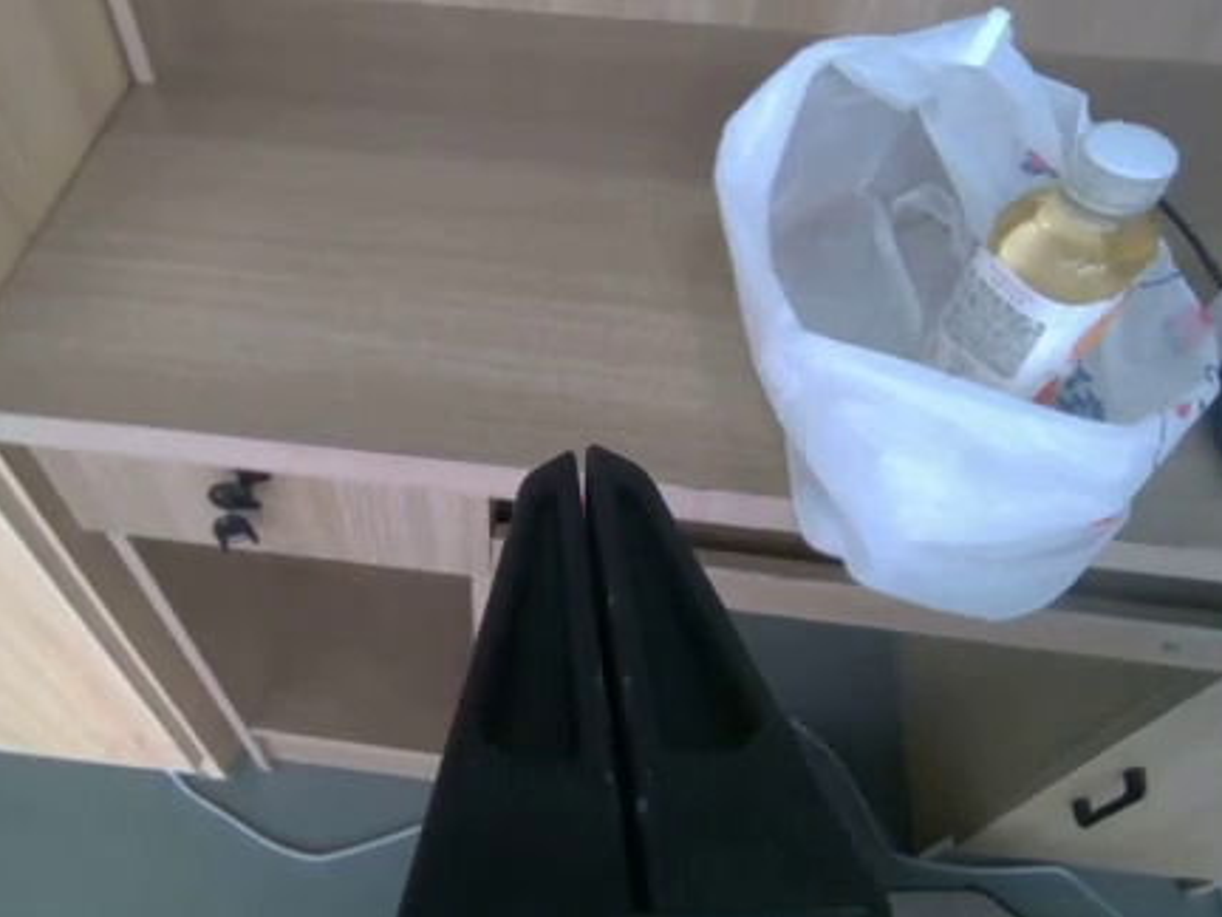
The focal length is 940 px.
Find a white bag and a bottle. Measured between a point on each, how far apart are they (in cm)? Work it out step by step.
White bag: pixel (963, 488), depth ~ 43.6 cm
Bottle: pixel (1065, 256), depth ~ 41.5 cm
Gap in the image plane ~ 11.0 cm
Depth gap = 43.6 - 41.5 = 2.1 cm
Distance = sqrt(gap in the image plane**2 + depth gap**2) = sqrt(11.0**2 + 2.1**2) = 11.2 cm
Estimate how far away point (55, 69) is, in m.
0.632
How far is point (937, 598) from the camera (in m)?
0.478
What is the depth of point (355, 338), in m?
0.571
